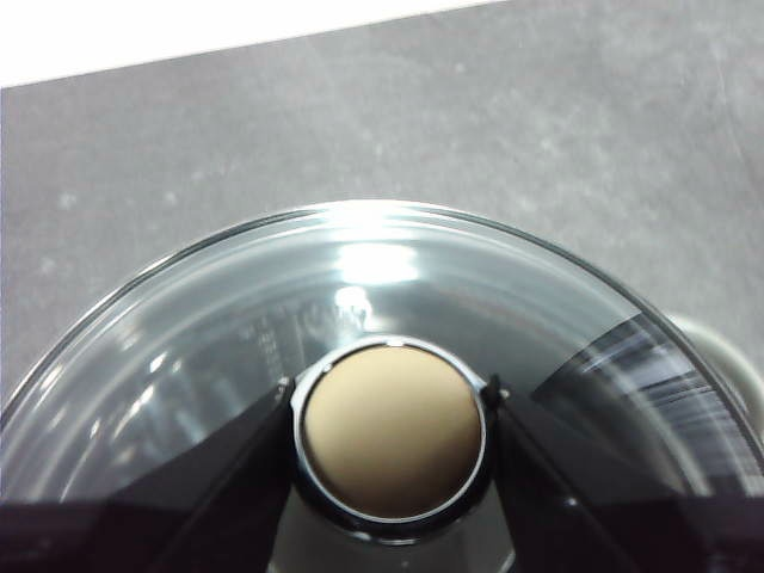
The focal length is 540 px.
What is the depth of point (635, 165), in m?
0.469
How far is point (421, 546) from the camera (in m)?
0.125
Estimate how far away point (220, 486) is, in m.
0.084
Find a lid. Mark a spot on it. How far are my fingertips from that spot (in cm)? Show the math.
Where the fingertips would meet: at (390, 396), depth ~ 13.3 cm
Lid: at (165, 384), depth ~ 18.6 cm
Ahead = object depth - fingertip depth = 18.6 - 13.3 = 5.3 cm
Right of the fingertips ~ -7.7 cm
Down from the fingertips ~ 0.6 cm
Straight-line distance = sqrt(ahead**2 + right**2 + down**2) = sqrt(5.3**2 + (-7.7)**2 + 0.6**2) = 9.4 cm
